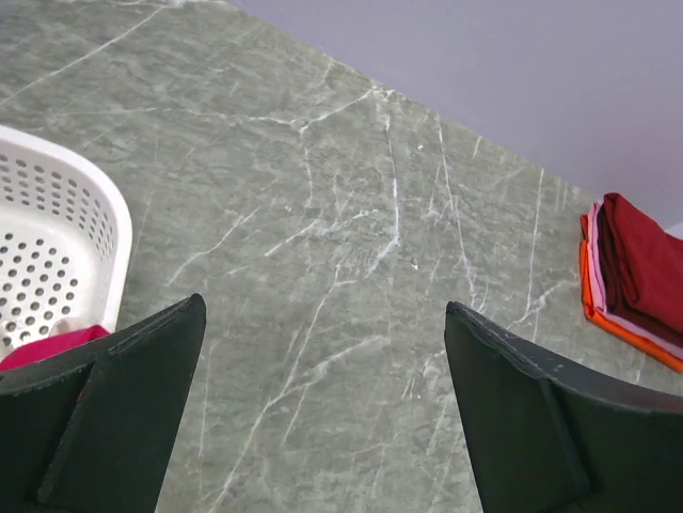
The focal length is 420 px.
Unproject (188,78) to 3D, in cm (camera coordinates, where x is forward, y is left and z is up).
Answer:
(47.7, 17.4, 20.8)

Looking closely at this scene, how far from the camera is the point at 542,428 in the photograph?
0.077 meters

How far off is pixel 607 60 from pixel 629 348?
45.0 centimetres

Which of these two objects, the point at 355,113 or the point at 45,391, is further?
the point at 355,113

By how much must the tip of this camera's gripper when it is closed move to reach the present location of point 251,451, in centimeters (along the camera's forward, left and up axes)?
(21.6, 7.2, -15.1)

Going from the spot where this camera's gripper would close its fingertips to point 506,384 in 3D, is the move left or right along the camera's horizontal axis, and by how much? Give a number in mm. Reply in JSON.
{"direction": "right", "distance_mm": 43}

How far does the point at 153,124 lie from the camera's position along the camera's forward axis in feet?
1.433

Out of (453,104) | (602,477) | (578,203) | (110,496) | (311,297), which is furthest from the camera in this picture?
(578,203)

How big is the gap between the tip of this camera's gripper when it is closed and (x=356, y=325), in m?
0.318

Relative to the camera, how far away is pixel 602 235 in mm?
690

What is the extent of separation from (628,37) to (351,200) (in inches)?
16.41

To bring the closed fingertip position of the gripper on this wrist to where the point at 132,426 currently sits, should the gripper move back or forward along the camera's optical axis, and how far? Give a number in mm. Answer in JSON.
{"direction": "back", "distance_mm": 50}

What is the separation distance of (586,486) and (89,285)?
0.376 metres

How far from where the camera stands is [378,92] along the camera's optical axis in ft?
2.046

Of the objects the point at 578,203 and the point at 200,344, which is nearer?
the point at 200,344

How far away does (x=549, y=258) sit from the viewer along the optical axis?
0.669 m

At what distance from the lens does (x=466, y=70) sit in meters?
0.606

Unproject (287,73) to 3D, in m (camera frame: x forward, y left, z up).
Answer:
(0.552, 0.070, 0.247)

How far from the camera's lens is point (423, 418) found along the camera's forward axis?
45.7 cm

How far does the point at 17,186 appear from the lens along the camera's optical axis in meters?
0.320

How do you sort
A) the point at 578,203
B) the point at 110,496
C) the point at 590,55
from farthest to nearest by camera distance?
the point at 578,203, the point at 590,55, the point at 110,496

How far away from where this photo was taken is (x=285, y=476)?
37.1 cm

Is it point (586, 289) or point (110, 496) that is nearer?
point (110, 496)

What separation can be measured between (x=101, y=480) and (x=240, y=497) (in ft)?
1.006

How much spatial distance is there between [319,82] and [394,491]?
50.6 centimetres

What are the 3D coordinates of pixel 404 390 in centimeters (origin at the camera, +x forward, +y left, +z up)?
(45.9, -7.2, -14.4)

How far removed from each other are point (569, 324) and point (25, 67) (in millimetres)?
750
